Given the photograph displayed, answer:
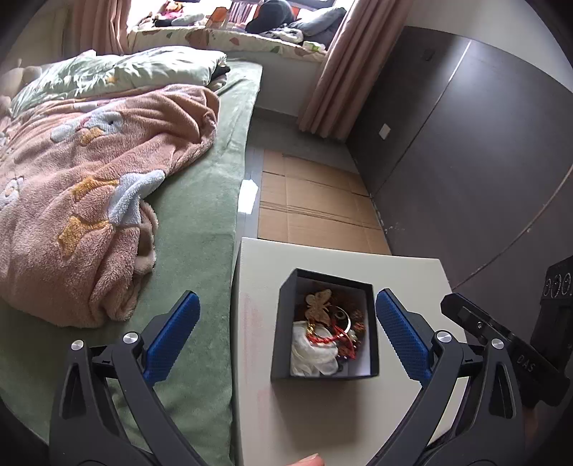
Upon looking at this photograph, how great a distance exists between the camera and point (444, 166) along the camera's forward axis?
0.772 meters

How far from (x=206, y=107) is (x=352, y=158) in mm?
1408

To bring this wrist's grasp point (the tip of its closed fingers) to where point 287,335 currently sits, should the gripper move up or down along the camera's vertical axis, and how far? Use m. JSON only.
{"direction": "down", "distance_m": 0.067}

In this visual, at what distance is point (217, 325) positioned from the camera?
9.08 inches

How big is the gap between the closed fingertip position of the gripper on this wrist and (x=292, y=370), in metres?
0.121

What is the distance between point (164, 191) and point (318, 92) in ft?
4.495

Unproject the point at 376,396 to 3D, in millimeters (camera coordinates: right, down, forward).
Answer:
(120, 223, 212)

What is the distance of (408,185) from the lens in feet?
3.308

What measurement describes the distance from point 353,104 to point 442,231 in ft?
3.729

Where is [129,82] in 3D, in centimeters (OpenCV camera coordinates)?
(-48.5, -45.5, 43.1)

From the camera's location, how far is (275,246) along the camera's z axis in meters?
0.320

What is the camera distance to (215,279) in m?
0.265

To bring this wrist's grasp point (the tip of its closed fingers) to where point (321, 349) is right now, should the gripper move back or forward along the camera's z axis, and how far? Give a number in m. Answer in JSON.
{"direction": "forward", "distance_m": 0.072}

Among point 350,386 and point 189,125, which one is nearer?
point 350,386

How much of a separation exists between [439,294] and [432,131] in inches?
34.65

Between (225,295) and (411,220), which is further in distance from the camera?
(411,220)

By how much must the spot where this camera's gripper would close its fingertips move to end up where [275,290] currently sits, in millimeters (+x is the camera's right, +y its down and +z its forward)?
(-13, 43, 146)

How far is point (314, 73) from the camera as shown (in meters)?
1.301

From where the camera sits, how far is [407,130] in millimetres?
1017

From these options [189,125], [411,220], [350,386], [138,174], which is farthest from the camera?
[411,220]

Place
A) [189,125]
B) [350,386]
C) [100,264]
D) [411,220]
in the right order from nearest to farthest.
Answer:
[100,264] < [350,386] < [189,125] < [411,220]

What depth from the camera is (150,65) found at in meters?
0.462

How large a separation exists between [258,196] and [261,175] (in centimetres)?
17.3

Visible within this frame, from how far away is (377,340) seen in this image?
21.0 cm

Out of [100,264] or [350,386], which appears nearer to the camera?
[100,264]

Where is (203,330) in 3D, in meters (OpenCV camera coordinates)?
(-0.094, 0.114, 0.218)

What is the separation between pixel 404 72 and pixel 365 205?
957 millimetres
